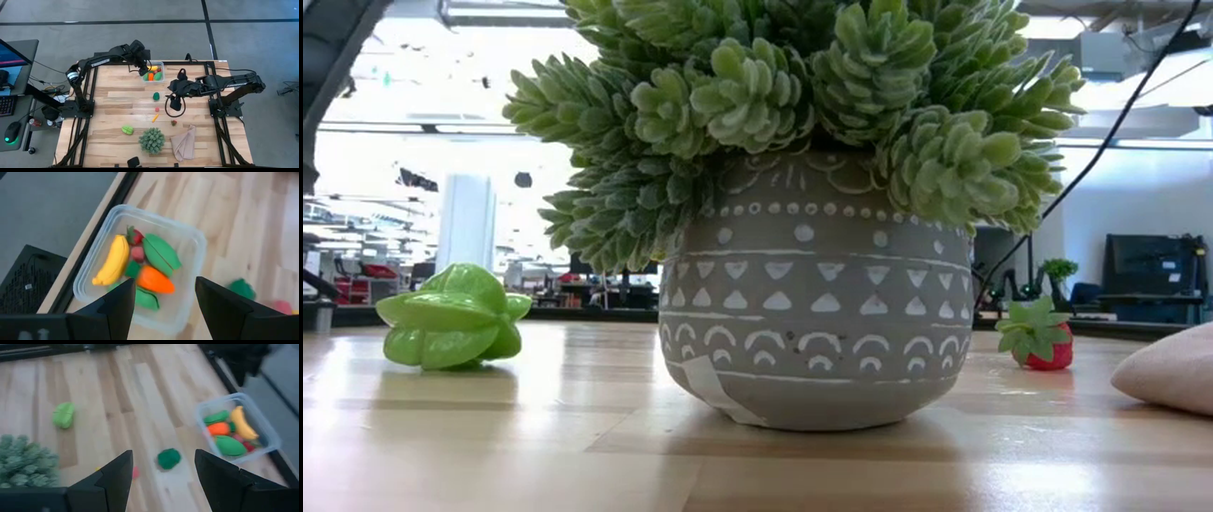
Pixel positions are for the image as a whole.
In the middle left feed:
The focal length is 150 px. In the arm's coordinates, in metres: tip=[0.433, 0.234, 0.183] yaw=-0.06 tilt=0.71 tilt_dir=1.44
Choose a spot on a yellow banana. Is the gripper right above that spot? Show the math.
Yellow banana: pixel (113, 259)
Spot straight below the gripper: (151, 301)
Error right in the picture: about -0.067 m
Error up in the picture: about 0.067 m
Picture right, in the arm's axes = (cos(yaw), sin(yaw)) = (cos(-0.06), sin(-0.06)) = (0.998, -0.060)
Picture up, in the arm's axes = (-sin(yaw), cos(yaw)) = (0.060, 0.998)
Move = error right * picture right + error up * picture up = -0.067 * (0.998, -0.060) + 0.067 * (0.060, 0.998) = (-0.063, 0.071) m
New position = tip + move = (0.433, 0.234) + (-0.063, 0.071) = (0.370, 0.305) m
Distance to move = sqrt((-0.063)^2 + 0.071^2) = 0.095 m
Lined up (within 0.02 m)? 0.095 >= 0.02, so no
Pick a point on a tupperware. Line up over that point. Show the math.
Tupperware: pixel (139, 265)
Spot straight below the gripper: (151, 301)
Error right in the picture: about -0.022 m
Error up in the picture: about 0.059 m
Picture right, in the arm's axes = (cos(yaw), sin(yaw)) = (cos(-0.06), sin(-0.06)) = (0.998, -0.060)
Picture up, in the arm's axes = (-sin(yaw), cos(yaw)) = (0.060, 0.998)
Move = error right * picture right + error up * picture up = -0.022 * (0.998, -0.060) + 0.059 * (0.060, 0.998) = (-0.018, 0.060) m
New position = tip + move = (0.433, 0.234) + (-0.018, 0.060) = (0.415, 0.294) m
Distance to move = sqrt((-0.018)^2 + 0.060^2) = 0.063 m
Lined up to begin with (within 0.02 m)? 0.063 >= 0.02, so no
